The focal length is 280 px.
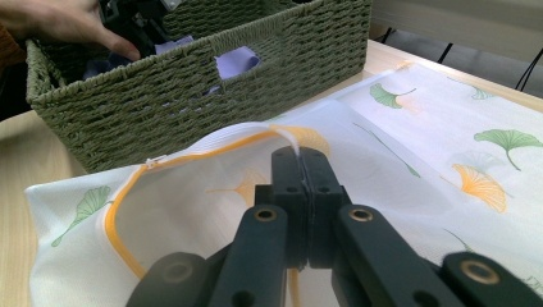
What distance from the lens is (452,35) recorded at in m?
1.20

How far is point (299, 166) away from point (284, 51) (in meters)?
0.24

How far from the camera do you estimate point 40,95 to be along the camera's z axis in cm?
22.4

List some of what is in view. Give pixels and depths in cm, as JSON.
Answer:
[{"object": "basket", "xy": [192, 96], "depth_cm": 27.5}, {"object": "bag", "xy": [416, 166], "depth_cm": 26.7}]

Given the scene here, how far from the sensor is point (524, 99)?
12.84 inches

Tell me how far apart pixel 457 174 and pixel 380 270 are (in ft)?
0.85

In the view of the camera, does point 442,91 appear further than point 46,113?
Yes

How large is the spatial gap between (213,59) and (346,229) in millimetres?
239

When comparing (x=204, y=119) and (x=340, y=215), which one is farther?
(x=204, y=119)

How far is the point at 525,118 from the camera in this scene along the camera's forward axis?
11.80 inches

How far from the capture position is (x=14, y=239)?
26.4 centimetres

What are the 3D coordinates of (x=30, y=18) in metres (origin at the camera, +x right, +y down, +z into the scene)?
(-0.279, -0.156, 0.321)

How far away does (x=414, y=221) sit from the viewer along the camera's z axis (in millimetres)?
222

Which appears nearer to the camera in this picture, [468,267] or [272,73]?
[468,267]

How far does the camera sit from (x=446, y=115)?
31.8cm

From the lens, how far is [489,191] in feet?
0.80

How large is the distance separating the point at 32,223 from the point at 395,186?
35.2 centimetres

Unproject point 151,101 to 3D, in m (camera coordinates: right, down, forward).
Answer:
(-0.109, -0.047, 0.254)
